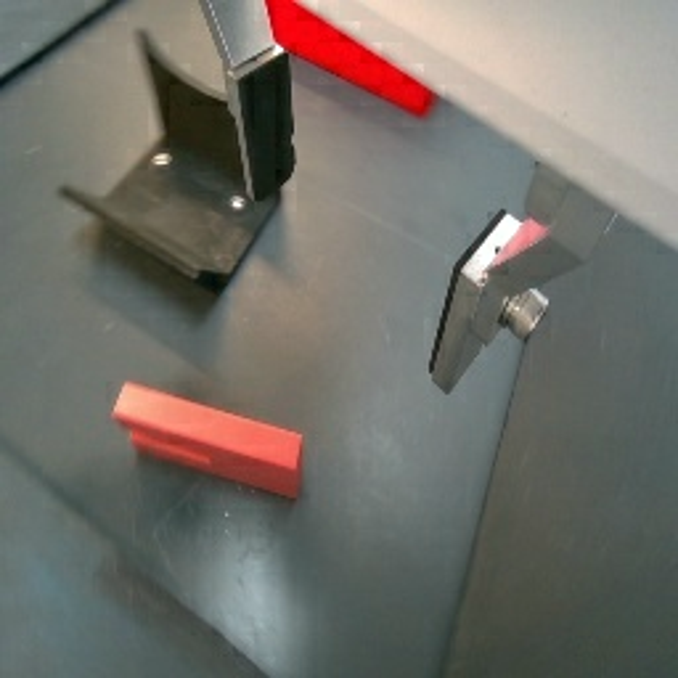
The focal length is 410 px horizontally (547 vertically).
Can you tell how far the board near (358, 59) is from the camera? No need to be exact. Use a full sentence.
From the viewpoint of this photo, the board near (358, 59) is 16 in away.
How far away from the viewer does the point at (67, 290) sit? No need to be exact. Use a full sentence.
The camera sees the point at (67, 290) at a depth of 12 in.
The fixture near (173, 186) vs the point at (88, 101): is the first one farther from the camera?
no
Distance from camera: which is greater, the point at (117, 446) or the point at (523, 523)? Use a full sentence.
For the point at (117, 446) versus the point at (523, 523), the deeper object is the point at (117, 446).
Find the distance between the board near (358, 59) and the point at (123, 504). No need to be exact. Use a full sentence.
The distance separating the board near (358, 59) and the point at (123, 504) is roughly 14 in.
Check if the point at (583, 496) is closer to camera than the point at (123, 504).
yes
From the camera, how far is the point at (350, 284)? No need to be exact. Use a full sentence.
The depth of the point at (350, 284) is 12 in.
